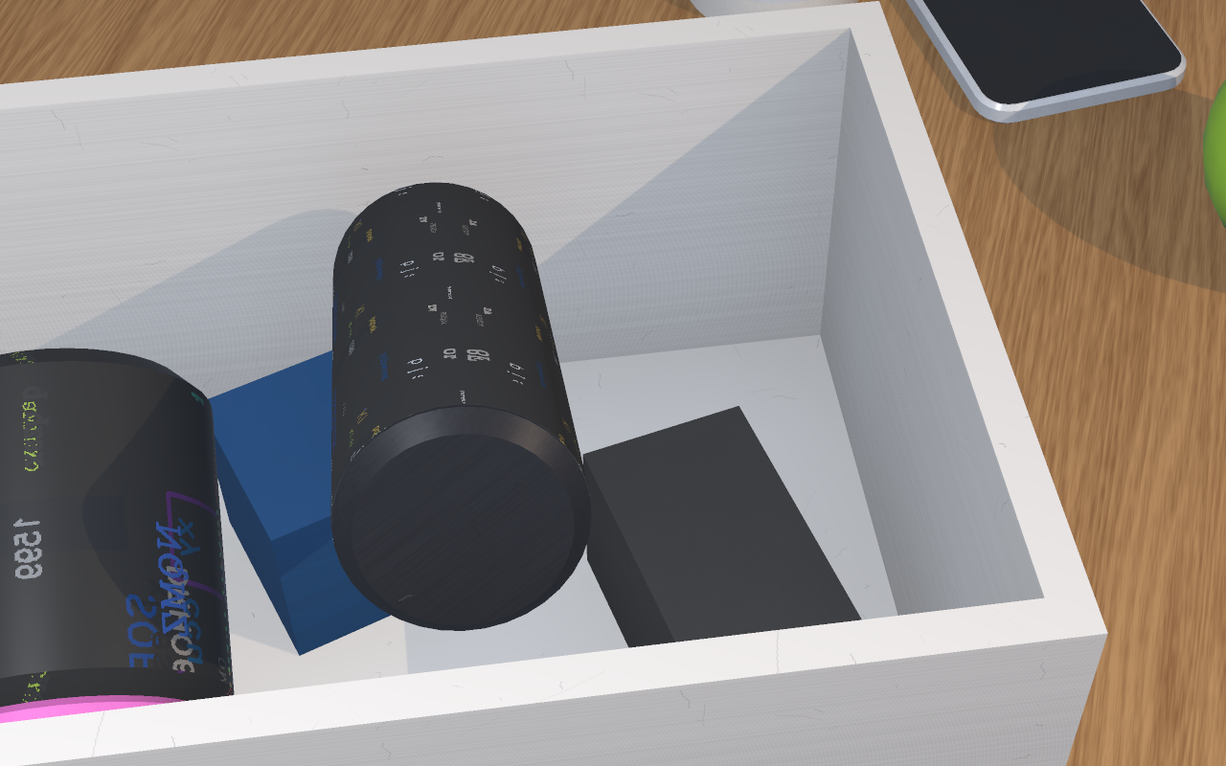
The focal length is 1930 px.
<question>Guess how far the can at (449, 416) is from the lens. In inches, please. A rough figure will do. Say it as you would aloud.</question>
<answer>fifteen inches</answer>
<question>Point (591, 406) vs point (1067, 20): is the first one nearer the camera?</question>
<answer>yes</answer>
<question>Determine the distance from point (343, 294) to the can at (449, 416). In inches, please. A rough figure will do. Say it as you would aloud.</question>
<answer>four inches</answer>
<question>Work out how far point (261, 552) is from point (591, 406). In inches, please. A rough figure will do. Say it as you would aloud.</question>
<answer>four inches</answer>
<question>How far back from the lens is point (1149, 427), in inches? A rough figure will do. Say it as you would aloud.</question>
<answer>twenty-two inches</answer>
